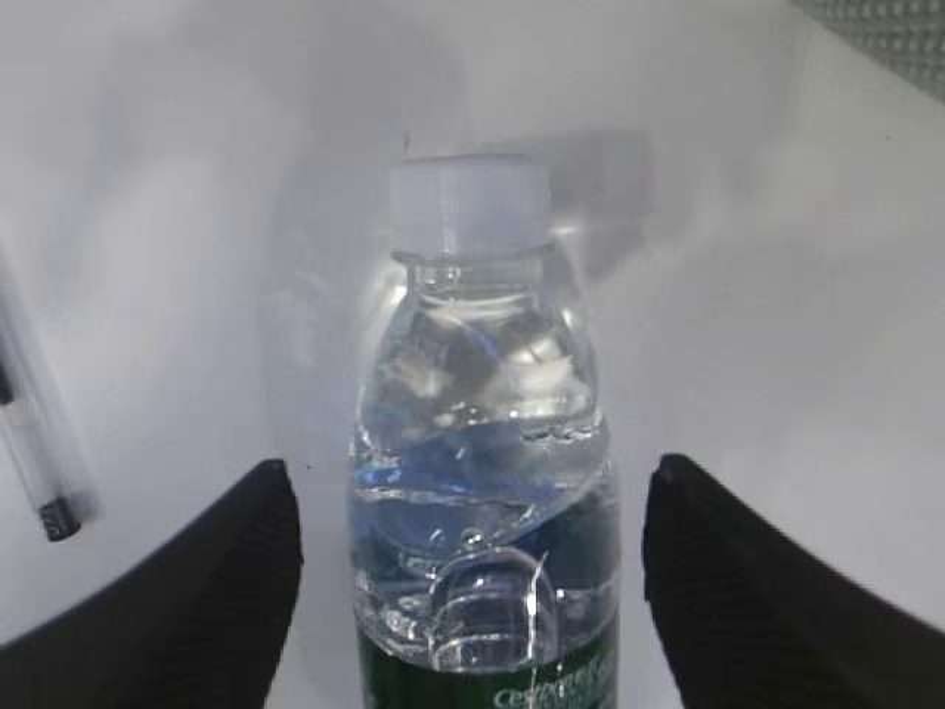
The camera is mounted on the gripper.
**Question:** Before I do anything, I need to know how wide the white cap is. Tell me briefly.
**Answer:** That'd be about 23 millimeters.

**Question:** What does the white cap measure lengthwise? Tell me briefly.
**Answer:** Around 38 millimeters long.

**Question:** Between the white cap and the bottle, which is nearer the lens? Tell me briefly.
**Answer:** Should be the bottle.

